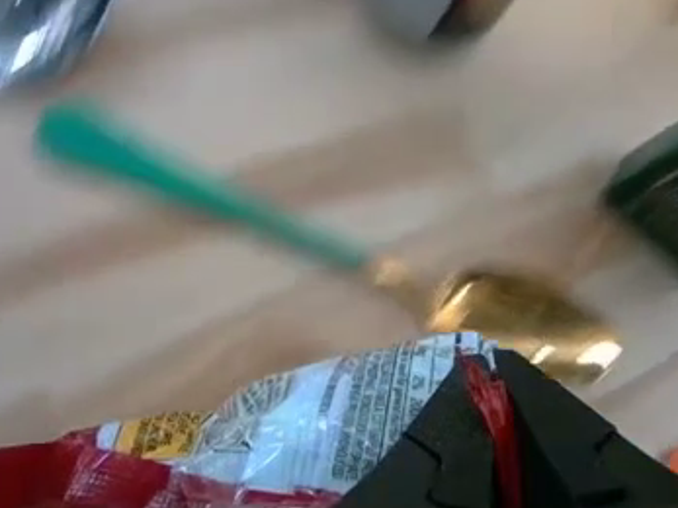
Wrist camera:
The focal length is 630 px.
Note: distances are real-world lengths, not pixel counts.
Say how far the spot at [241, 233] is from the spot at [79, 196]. 5.1 centimeters.
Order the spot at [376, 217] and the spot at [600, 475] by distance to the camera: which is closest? The spot at [600, 475].
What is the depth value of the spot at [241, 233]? 22.1 centimeters.
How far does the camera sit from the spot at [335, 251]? 22.6 centimeters.
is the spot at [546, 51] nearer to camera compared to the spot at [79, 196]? No.
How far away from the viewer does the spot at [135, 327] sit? 20.9 centimeters.
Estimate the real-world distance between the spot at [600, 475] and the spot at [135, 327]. 17.4 centimeters.
